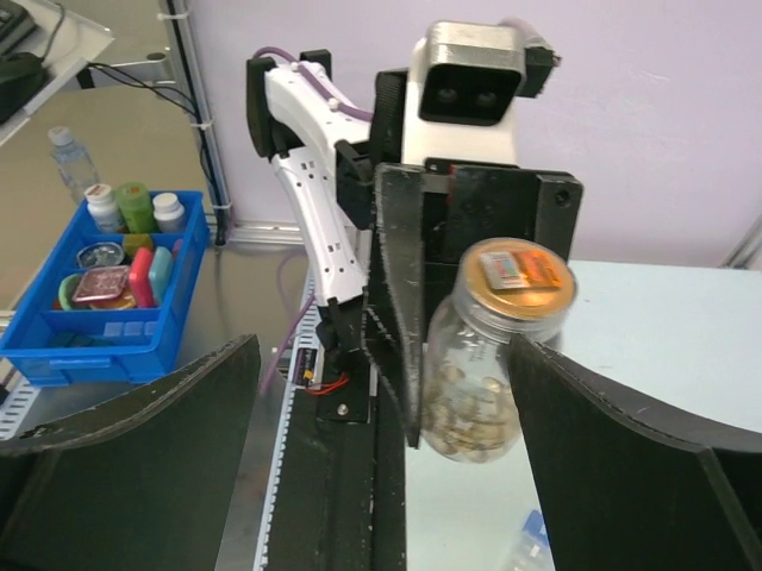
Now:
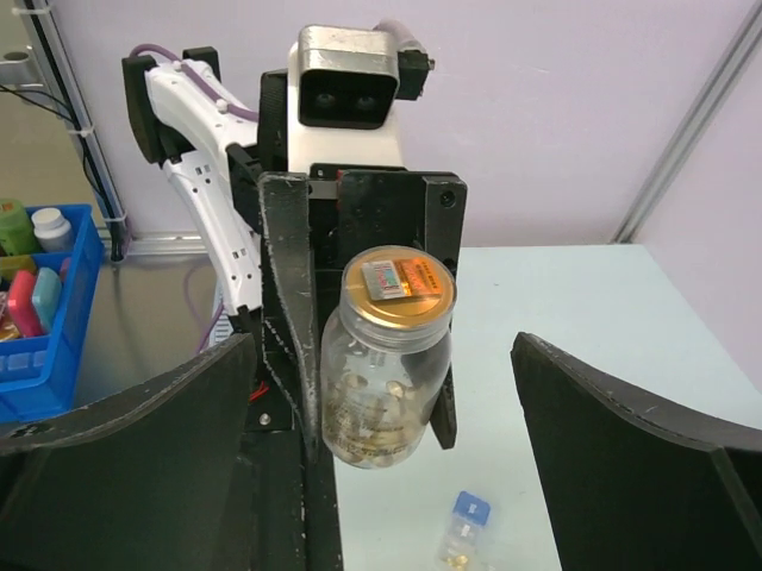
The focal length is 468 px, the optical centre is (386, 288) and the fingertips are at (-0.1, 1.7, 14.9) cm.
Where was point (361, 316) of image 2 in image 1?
[479, 303]
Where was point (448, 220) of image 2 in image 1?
[561, 220]
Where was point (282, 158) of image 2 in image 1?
[392, 154]
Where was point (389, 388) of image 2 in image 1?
[487, 384]
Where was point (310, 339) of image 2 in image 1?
[415, 327]
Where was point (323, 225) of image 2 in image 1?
[429, 220]
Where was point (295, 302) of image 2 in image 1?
[403, 290]
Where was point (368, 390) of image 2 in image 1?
[465, 384]
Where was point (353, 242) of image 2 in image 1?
[460, 237]
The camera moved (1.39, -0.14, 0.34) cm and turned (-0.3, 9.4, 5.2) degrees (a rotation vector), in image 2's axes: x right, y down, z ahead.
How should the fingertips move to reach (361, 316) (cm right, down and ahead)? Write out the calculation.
Match in image 1: (479, 303)
Lens distortion: small
Without the rotation = (479, 303) rotated by (0.3, -9.4, -5.2) degrees = (402, 295)
Disparity in x = 402 - 361 = 41 px
Pixels from centre = 402 - 386 = 16 px
Depth = (focal length × move right - pixels from centre × move ahead) / disparity = (468 × 1.39 - 16 × 0.34) / 41 = (650.52 - 5.44) / 41 = 645.08 / 41 = 15.7 cm
Right of the camera = (x - centre x) × depth / focal length = (361 - 386) × 15.7 / 468 = -0.8 cm
Down from the camera = (y - centre y) × depth / focal length = (316 - 288) × 15.7 / 468 = 0.9 cm
Offset = (right, down, depth) - fingertips = (-0.8, 0.9, 15.7) - (-0.1, 1.7, 14.9) = (-0.7, -0.8, 0.8) cm
Between the fingers? maybe
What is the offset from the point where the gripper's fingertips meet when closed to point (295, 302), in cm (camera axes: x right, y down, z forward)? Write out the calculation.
Match in image 1: (403, 290)
Lens distortion: small
Without the rotation = (403, 290) rotated by (0.3, -9.4, -5.2) degrees = (326, 289)
Disparity in x = 326 - 295 = 31 px
Pixels from centre = 326 - 386 = -60 px
Depth = (focal length × move right - pixels from centre × move ahead) / disparity = (468 × 1.39 - (-60) × 0.34) / 31 = (650.52 - (-20.4)) / 31 = 670.92 / 31 = 21.6 cm
Right of the camera = (x - centre x) × depth / focal length = (295 - 386) × 21.6 / 468 = -4.2 cm
Down from the camera = (y - centre y) × depth / focal length = (302 - 288) × 21.6 / 468 = 0.6 cm
Offset = (right, down, depth) - fingertips = (-4.2, 0.6, 21.6) - (-0.1, 1.7, 14.9) = (-4.1, -1.1, 6.7) cm
Between the fingers? no
